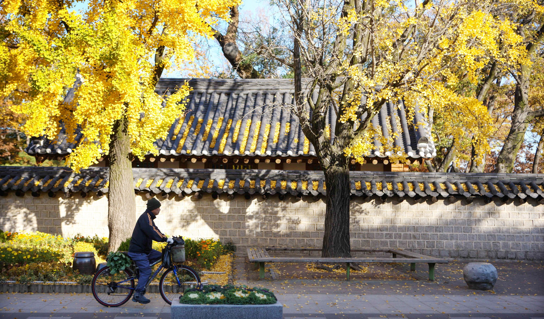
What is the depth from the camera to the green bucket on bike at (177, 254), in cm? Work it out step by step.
Edge pixels: (178, 244), (178, 262)
Actual size across the line of sight ≈ 29.8 cm
Size in pixels = 262 − 244 = 18 px
Focal length ≈ 410 px
Distance from the camera = focal length × actual size / size in pixels = 410 × 29.8 / 18 = 678.8 cm
